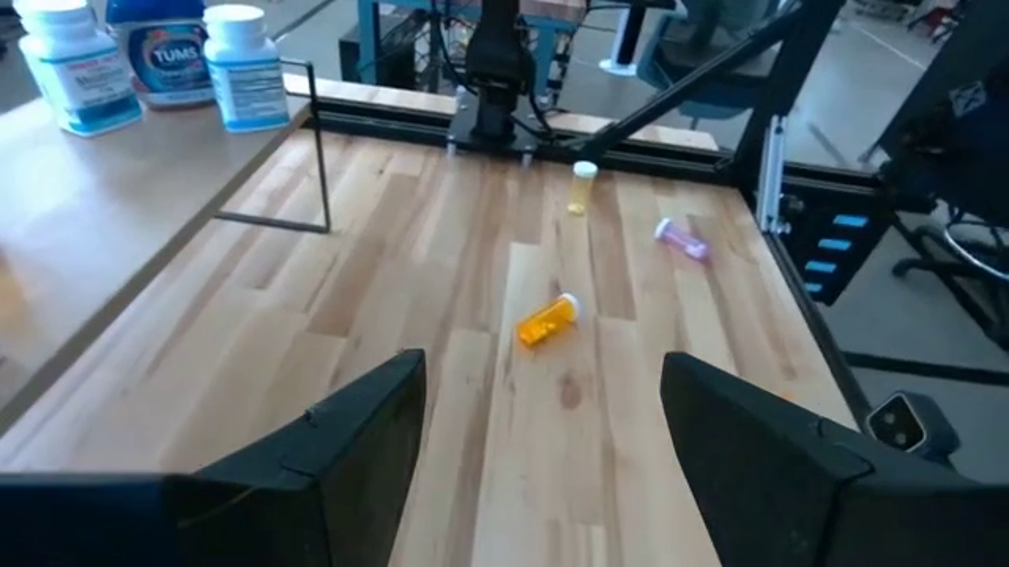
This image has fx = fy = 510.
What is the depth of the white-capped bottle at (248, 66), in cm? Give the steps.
Real span ≈ 5.0 cm
Endpoints: (210, 74), (280, 60)
Span in the image = √((280 − 210)² + (74 − 60)²) = 71 px
Depth = focal length × real span ÷ span in the image = 510 × 5.0 ÷ 71 = 35.9 cm
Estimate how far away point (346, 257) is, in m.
0.531
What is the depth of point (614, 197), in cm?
68.3
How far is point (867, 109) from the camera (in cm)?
332.5
